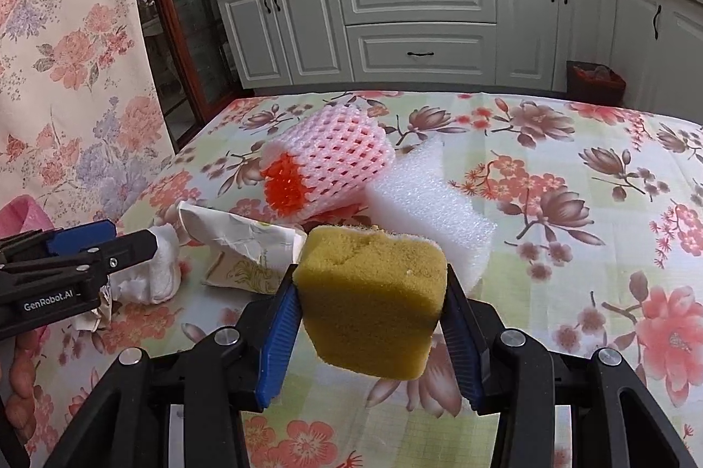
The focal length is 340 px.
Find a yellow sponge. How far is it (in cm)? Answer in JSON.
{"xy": [372, 290], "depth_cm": 9.6}
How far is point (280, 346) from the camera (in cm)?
8.1
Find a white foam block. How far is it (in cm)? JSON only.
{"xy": [411, 199], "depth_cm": 19.2}
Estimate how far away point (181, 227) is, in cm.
28.4
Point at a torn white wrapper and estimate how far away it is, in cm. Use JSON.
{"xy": [254, 253], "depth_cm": 19.6}
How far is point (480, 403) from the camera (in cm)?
6.1
